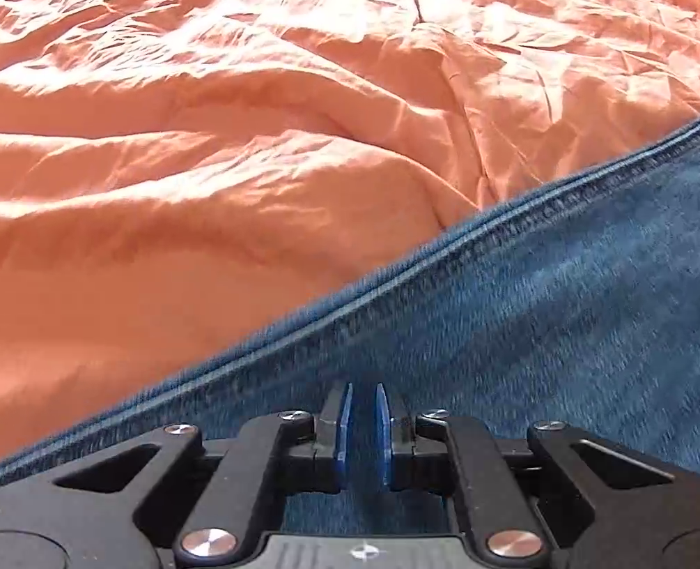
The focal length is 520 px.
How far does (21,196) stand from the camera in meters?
0.22

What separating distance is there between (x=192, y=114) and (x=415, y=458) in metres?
0.23

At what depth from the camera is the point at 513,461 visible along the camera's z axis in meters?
0.09

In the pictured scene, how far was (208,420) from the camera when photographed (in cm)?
15.1

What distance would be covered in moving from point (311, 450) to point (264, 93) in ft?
0.69

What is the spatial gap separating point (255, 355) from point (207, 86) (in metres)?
0.17

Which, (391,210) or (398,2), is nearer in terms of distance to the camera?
(391,210)

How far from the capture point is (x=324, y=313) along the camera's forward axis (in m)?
0.17

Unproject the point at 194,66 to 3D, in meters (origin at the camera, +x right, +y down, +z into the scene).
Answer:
(-0.092, -0.126, 0.276)

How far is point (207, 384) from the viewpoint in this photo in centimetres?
15.4

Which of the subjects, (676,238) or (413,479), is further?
(676,238)

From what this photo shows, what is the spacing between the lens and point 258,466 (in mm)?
82

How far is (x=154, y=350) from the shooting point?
0.18m

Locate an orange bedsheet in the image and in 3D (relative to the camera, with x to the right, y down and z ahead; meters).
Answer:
(223, 81), at (-0.070, -0.109, 0.263)

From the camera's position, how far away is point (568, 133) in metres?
0.24

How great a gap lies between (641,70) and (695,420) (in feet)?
0.85

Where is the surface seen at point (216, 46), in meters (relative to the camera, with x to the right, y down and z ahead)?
(-0.088, -0.156, 0.309)

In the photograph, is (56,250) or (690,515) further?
(56,250)
